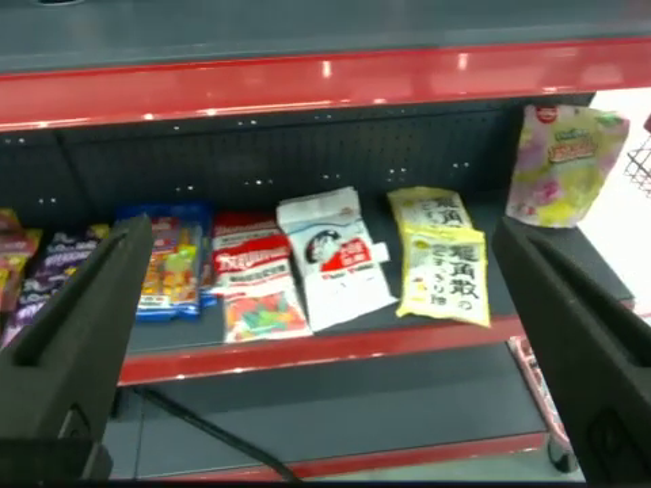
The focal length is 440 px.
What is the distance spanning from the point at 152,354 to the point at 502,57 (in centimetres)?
54.4

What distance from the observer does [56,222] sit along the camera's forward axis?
0.76m

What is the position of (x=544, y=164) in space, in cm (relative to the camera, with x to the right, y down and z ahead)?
(36.3, -13.2, 77.1)

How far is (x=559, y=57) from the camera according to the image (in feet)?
1.23

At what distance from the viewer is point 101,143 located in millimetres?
673

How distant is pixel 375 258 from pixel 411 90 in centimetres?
36.4

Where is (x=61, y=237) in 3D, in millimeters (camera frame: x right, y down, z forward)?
(-455, -10, 728)

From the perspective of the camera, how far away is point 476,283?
2.271ft

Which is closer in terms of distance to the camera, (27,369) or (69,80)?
(27,369)

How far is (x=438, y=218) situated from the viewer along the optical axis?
793 millimetres

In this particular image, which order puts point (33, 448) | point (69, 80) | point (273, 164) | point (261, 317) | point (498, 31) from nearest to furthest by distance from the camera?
point (33, 448), point (69, 80), point (498, 31), point (261, 317), point (273, 164)

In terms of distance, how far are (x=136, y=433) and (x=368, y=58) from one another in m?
0.90

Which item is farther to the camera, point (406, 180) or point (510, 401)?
point (510, 401)

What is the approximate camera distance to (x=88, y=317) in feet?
0.28

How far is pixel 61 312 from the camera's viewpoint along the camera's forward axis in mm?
85

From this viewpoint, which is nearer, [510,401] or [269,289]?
[269,289]

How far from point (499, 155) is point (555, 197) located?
0.400 ft

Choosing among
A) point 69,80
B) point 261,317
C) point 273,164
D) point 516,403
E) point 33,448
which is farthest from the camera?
point 516,403

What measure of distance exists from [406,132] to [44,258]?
64.4cm

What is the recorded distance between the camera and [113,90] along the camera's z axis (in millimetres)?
325

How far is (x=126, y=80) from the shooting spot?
0.32 m

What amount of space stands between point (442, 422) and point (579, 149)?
595 millimetres

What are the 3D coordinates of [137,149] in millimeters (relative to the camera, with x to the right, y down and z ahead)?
(-303, -151, 692)
